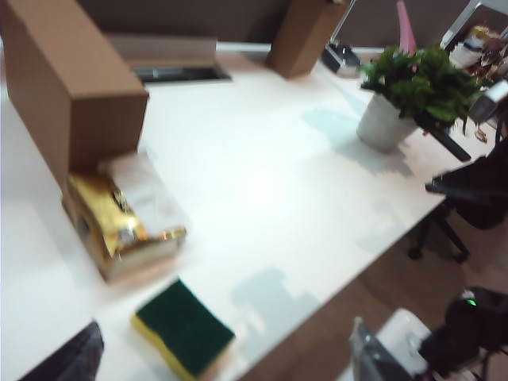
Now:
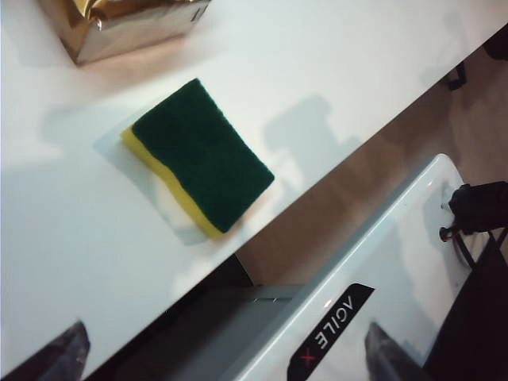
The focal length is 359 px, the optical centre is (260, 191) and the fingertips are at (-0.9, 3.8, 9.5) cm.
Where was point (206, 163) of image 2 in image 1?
[184, 330]
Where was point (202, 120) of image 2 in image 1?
[183, 303]
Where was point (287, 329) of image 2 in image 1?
out of view
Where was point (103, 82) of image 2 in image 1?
[121, 291]
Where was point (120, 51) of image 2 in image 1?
[133, 271]
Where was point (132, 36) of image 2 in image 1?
[140, 261]
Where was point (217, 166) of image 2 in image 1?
[192, 331]
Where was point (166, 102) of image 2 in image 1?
[159, 296]
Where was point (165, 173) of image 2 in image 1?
[157, 341]
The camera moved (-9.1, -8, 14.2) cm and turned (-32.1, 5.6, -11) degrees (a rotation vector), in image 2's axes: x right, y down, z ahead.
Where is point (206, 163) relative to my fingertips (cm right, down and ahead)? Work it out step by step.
Match in image 1: (184, 330)
Lens distortion: small
With the camera's turn undone = (184, 330) rotated by (32.1, -5.6, 11) degrees = (144, 103)
Shift in x = 144 − 206 = -62 px
Pixels from centre = 144 − 260 = -116 px
Depth = (focal length × move right − pixels from centre × move ahead) / shift = (359 × (-9.1) − (-116) × 14.2) / (-62) = (-3266.9 − (-1647.2)) / (-62) = -1619.7 / (-62) = 26.1 cm
Right of the camera = (x − centre x) × depth / focal length = (206 − 260) × 26.1 / 359 = -3.9 cm
Down from the camera = (y − centre y) × depth / focal length = (163 − 191) × 26.1 / 359 = -2.0 cm
Offset = (right, down, depth) − fingertips = (-3.9, -2.0, 26.1) − (-0.9, 3.8, 9.5) = (-3.0, -5.8, 16.6) cm
Between the fingers? no
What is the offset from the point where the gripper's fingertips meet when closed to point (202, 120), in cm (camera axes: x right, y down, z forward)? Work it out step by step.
Match in image 1: (183, 303)
Lens distortion: small
With the camera's turn undone = (183, 303) rotated by (32.1, -5.6, 11) degrees = (144, 77)
Shift in x = 144 − 202 = -58 px
Pixels from centre = 144 − 260 = -116 px
Depth = (focal length × move right − pixels from centre × move ahead) / shift = (359 × (-9.1) − (-116) × 14.2) / (-58) = (-3266.9 − (-1647.2)) / (-58) = -1619.7 / (-58) = 27.9 cm
Right of the camera = (x − centre x) × depth / focal length = (202 − 260) × 27.9 / 359 = -4.5 cm
Down from the camera = (y − centre y) × depth / focal length = (120 − 191) × 27.9 / 359 = -5.5 cm
Offset = (right, down, depth) − fingertips = (-4.5, -5.5, 27.9) − (-0.9, 3.8, 9.5) = (-3.6, -9.3, 18.4) cm
Between the fingers? no
